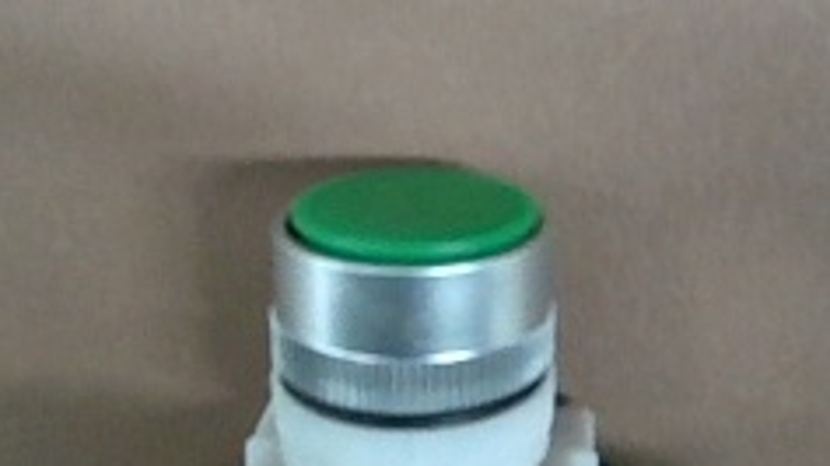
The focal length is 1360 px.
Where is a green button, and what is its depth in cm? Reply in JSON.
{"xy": [393, 215], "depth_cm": 13.1}
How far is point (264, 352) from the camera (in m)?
0.151
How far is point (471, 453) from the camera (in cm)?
12.9
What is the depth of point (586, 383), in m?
0.154
